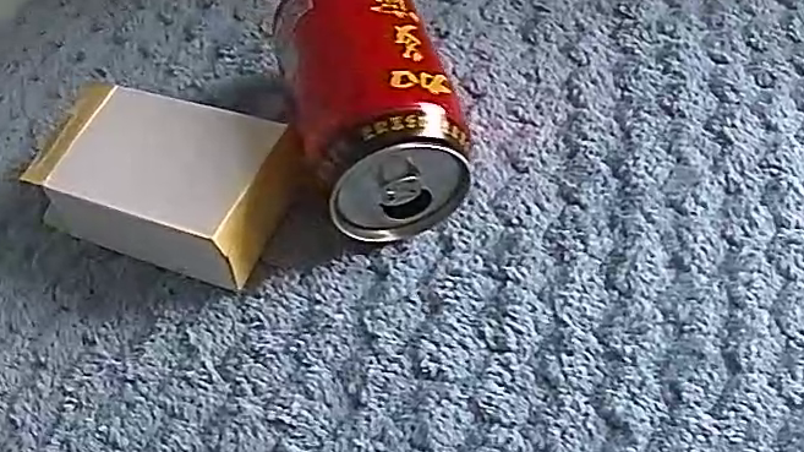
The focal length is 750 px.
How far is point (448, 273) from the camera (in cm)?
26.0
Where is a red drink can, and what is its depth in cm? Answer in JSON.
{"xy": [376, 97], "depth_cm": 23.8}
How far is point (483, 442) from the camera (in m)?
0.230
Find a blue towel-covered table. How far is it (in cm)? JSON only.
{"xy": [588, 404], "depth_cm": 23.5}
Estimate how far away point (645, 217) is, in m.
0.268
